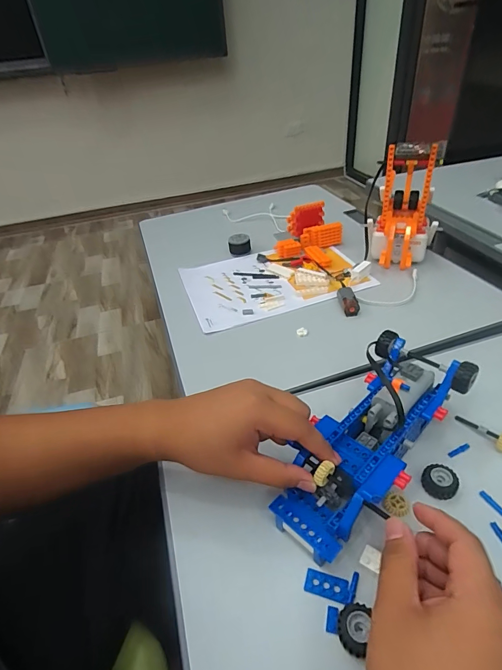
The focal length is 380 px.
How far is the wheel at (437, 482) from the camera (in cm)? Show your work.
Endpoints: (420, 482), (459, 482)
Real span: about 3.5 cm
Apparent span = 459 - 420 = 39 px
Distance from the camera = focal length * real span / apparent span = 380 * 3.5 / 39 = 34.1 cm
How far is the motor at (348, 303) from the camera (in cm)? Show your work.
Endpoints: (341, 287), (355, 316)
Real span: about 4.9 cm
Apparent span = sqrt((355 - 341)^2 + (316 - 287)^2) = 32 px
Distance from the camera = focal length * real span / apparent span = 380 * 4.9 / 32 = 58.2 cm
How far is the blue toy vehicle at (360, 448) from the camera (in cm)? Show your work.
Endpoints: (469, 362), (319, 566)
Real span: about 22.8 cm
Apparent span = sqrt((469 - 319)^2 + (566 - 362)^2) = 253 px
Distance from the camera = focal length * real span / apparent span = 380 * 22.8 / 253 = 34.2 cm
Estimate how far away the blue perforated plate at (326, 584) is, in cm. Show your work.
Endpoints: (305, 579), (349, 594)
Real span: about 3.6 cm
Apparent span = sqrt((349 - 305)^2 + (594 - 579)^2) = 46 px
Distance from the camera = focal length * real span / apparent span = 380 * 3.6 / 46 = 29.7 cm
